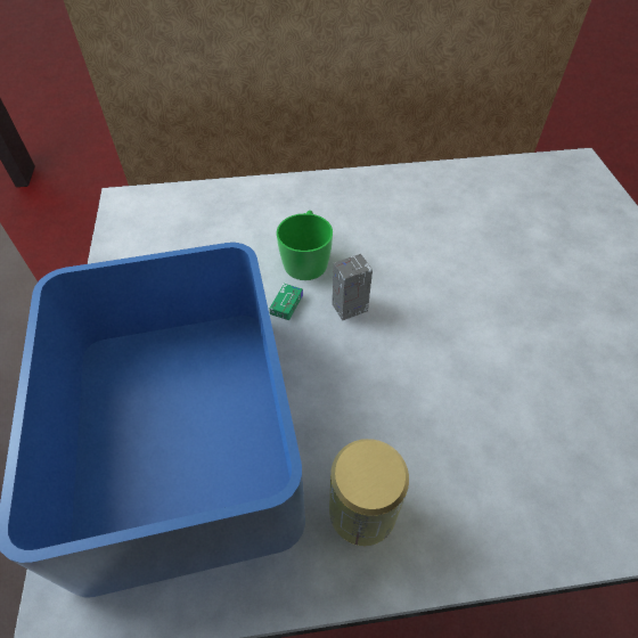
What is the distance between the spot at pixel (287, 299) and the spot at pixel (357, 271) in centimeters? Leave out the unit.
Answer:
12
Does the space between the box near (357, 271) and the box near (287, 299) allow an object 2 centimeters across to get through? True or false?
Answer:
true
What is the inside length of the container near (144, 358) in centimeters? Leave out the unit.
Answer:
31
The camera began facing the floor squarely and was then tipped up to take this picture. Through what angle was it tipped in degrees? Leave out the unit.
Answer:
38
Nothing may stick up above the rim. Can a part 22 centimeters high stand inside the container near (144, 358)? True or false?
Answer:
false
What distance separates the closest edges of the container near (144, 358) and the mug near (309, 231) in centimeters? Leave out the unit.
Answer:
8
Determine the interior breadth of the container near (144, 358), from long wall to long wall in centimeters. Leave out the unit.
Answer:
24
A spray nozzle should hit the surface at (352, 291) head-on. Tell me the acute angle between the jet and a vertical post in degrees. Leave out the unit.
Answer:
90
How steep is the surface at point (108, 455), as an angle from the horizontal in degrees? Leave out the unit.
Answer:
0
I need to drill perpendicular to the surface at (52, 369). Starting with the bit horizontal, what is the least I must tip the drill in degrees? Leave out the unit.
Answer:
0
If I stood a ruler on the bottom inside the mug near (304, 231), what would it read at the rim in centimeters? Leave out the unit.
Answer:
6
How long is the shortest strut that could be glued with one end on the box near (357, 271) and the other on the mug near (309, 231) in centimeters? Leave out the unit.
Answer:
5
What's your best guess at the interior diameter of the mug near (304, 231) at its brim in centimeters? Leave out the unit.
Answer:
8
